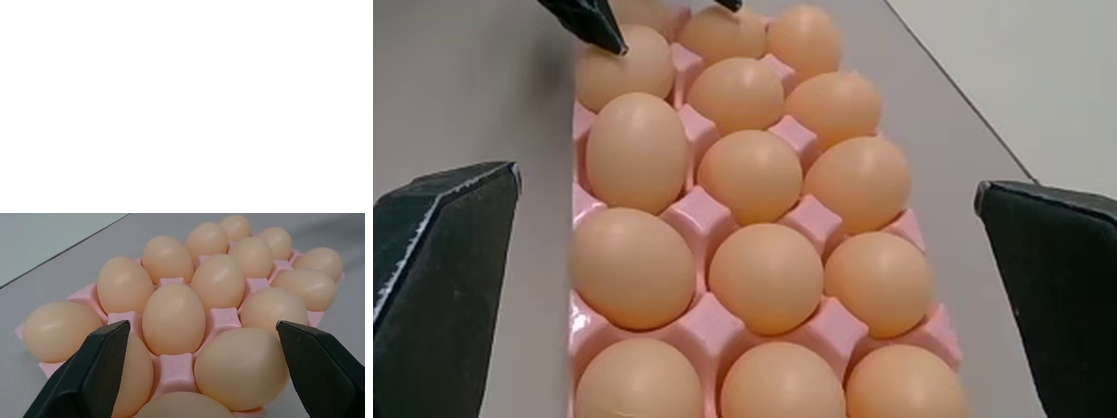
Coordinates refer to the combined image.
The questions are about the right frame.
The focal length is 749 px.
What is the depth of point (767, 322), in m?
0.25
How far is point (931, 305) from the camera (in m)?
0.28
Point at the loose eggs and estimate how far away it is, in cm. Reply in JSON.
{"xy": [750, 264], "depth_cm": 25.5}
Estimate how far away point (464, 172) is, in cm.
9.4
